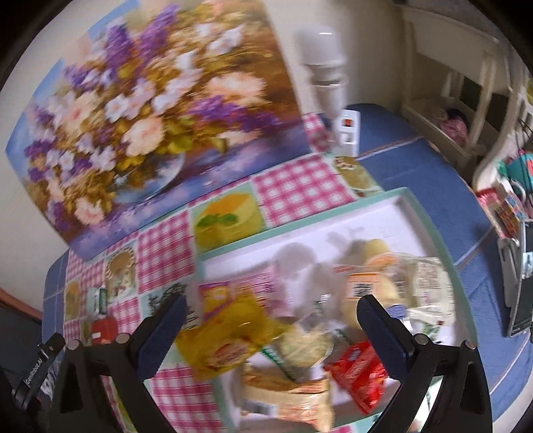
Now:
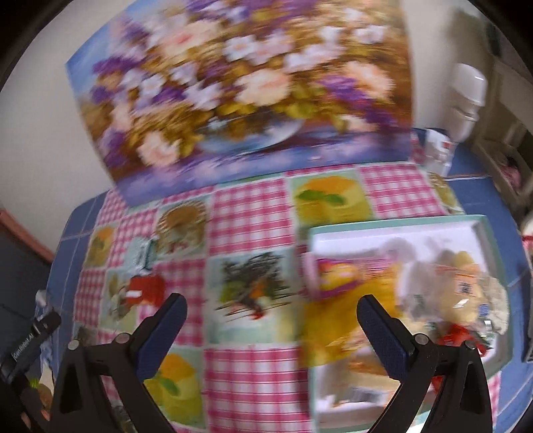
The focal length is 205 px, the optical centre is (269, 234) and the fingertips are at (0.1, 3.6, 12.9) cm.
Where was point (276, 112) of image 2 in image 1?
[160, 154]
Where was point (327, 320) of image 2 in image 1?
[199, 342]
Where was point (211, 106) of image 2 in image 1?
[111, 166]
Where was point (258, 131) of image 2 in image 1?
[152, 176]
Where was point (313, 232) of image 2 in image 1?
[202, 259]
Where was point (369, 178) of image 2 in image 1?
[263, 186]
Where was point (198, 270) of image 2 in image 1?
[135, 307]
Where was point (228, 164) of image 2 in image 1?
[141, 210]
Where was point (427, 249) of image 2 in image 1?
[332, 246]
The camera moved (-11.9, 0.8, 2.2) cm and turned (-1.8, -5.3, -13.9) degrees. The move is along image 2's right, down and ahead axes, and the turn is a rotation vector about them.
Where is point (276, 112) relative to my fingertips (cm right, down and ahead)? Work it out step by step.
In image 1: (160, 154)
Lens distortion: too large to triangulate
Depth by eye: about 25.5 cm
Right of the camera: about 1.0 cm
Down from the camera: about -17.5 cm
From the fingertips = (right, down, depth) - fingertips = (1.0, -17.5, 25.5) - (0.1, 3.6, 12.9) = (0.9, -21.1, 12.6) cm
Is that point where the fingertips would close? no
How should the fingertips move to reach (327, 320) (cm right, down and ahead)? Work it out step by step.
In image 1: (199, 342)
Lens distortion: too large to triangulate
Depth by eye: about 14.9 cm
Right of the camera: about 4.6 cm
Down from the camera: about 6.9 cm
From the fingertips = (right, down, depth) - fingertips = (4.6, 6.9, 14.9) - (0.1, 3.6, 12.9) = (4.5, 3.3, 2.0) cm
Is that point where the fingertips would close? no
